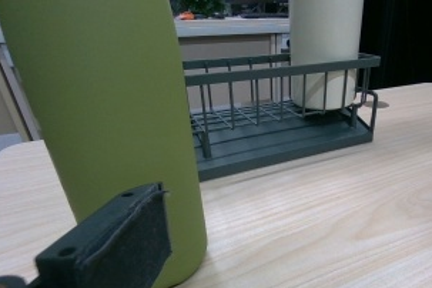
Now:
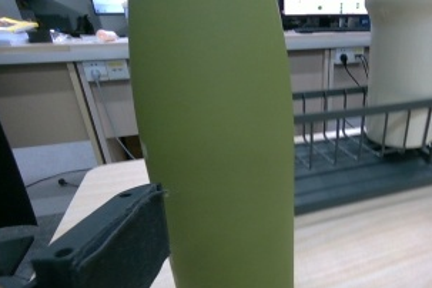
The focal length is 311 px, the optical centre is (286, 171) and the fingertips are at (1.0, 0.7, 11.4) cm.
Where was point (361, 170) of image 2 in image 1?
[286, 132]
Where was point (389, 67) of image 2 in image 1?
[306, 30]
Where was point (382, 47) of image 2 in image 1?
[299, 10]
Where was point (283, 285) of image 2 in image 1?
[196, 231]
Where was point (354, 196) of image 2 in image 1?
[279, 155]
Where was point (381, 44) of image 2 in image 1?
[298, 7]
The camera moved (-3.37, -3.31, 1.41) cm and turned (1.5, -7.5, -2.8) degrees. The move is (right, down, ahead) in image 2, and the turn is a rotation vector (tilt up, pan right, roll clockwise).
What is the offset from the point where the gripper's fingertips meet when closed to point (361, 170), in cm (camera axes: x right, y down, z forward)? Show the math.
In image 1: (286, 132)
Lens distortion: small
Corrected for the turn = (286, 132) rotated by (-1.5, 7.5, 2.8) degrees = (329, 141)
Parallax in x = 329 - 361 = -32 px
Pixels from centre = 329 - 286 = 43 px
Depth = (focal length × move right - pixels from centre × move ahead) / parallax = (311 × (-3.37) - 43 × 1.41) / (-32) = (-1048.07 - 60.63) / (-32) = -1108.7 / (-32) = 34.6 cm
Right of the camera = (x - centre x) × depth / focal length = (361 - 286) × 34.6 / 311 = 8.3 cm
Down from the camera = (y - centre y) × depth / focal length = (170 - 171) × 34.6 / 311 = -0.1 cm
Offset = (right, down, depth) - fingertips = (8.3, -0.1, 34.6) - (1.0, 0.7, 11.4) = (7.3, -0.8, 23.2) cm
Between the fingers? no
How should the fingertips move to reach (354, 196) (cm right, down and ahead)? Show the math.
In image 1: (279, 155)
Lens distortion: small
Corrected for the turn = (279, 155) rotated by (-1.5, 7.5, 2.8) degrees = (320, 164)
Parallax in x = 320 - 354 = -34 px
Pixels from centre = 320 - 286 = 34 px
Depth = (focal length × move right - pixels from centre × move ahead) / parallax = (311 × (-3.37) - 34 × 1.41) / (-34) = (-1048.07 - 47.94) / (-34) = -1096.01 / (-34) = 32.2 cm
Right of the camera = (x - centre x) × depth / focal length = (354 - 286) × 32.2 / 311 = 7.0 cm
Down from the camera = (y - centre y) × depth / focal length = (196 - 171) × 32.2 / 311 = 2.6 cm
Offset = (right, down, depth) - fingertips = (7.0, 2.6, 32.2) - (1.0, 0.7, 11.4) = (6.0, 1.9, 20.8) cm
Between the fingers? no
